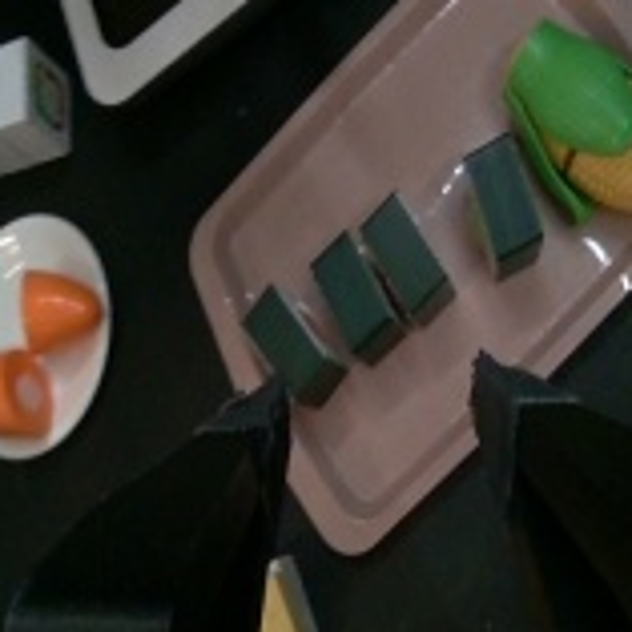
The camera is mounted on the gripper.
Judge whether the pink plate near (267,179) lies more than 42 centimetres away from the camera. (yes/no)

No.

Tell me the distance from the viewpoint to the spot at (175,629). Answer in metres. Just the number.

0.08

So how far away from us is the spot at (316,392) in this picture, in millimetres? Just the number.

282

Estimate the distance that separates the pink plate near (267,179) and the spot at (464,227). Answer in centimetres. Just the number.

10

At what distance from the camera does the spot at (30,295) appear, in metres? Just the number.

0.32

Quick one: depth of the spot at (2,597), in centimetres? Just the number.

34

